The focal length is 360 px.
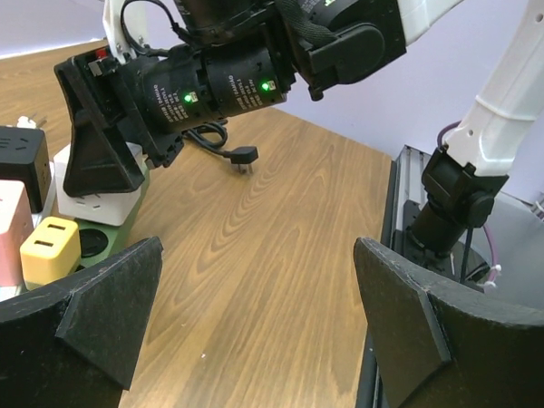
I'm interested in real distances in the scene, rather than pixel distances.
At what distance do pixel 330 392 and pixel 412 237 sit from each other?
27.0 centimetres

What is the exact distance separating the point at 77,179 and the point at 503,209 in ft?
2.38

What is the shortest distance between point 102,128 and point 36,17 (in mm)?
603

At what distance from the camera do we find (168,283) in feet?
1.15

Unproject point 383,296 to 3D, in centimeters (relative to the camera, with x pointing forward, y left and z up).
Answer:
(11.2, -3.6, -2.9)

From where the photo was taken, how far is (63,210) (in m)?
0.32

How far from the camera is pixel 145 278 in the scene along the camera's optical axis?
0.425ft

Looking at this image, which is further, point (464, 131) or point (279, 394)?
point (464, 131)

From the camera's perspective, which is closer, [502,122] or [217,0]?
[217,0]

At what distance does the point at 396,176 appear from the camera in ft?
2.21

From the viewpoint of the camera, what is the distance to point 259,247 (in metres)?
0.43

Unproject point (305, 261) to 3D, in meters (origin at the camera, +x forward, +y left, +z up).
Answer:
(0.427, -0.040, -0.069)

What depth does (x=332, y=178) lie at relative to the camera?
60.1 cm

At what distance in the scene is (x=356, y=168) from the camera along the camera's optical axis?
656mm

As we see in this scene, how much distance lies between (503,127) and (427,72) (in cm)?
34.8

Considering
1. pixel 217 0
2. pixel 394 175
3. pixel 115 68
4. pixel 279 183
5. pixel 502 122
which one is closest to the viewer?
pixel 217 0

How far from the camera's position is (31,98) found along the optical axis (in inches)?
21.35

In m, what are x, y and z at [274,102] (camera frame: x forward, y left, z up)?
(0.268, -0.002, 0.076)

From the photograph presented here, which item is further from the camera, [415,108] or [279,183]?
[415,108]

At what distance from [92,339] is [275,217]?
0.39 meters

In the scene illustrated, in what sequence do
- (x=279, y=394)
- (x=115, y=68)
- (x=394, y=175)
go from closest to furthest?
1. (x=115, y=68)
2. (x=279, y=394)
3. (x=394, y=175)

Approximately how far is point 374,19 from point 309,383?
29.5 cm

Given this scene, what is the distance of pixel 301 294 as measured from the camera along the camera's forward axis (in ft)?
1.27
